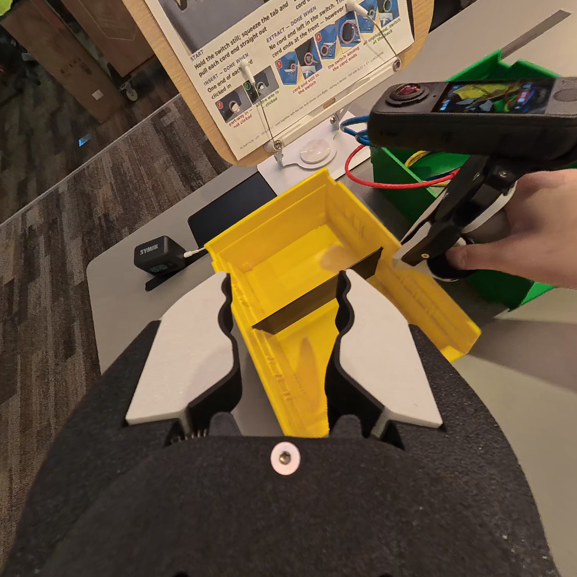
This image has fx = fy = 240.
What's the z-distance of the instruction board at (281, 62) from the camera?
11.7 in
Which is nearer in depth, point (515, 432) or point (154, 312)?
Point (515, 432)
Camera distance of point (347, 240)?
15.8 in
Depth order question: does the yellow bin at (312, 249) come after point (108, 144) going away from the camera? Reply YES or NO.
NO
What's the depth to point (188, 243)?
20.1 in
